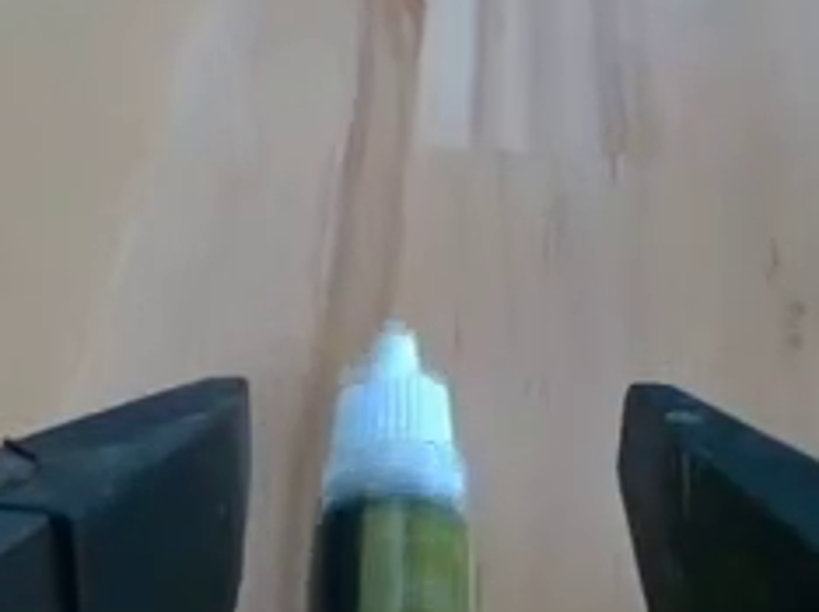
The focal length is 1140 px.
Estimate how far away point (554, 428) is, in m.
0.16
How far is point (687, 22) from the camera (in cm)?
20.8
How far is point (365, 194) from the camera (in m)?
0.19
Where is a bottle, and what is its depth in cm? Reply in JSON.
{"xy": [386, 582], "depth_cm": 12.9}
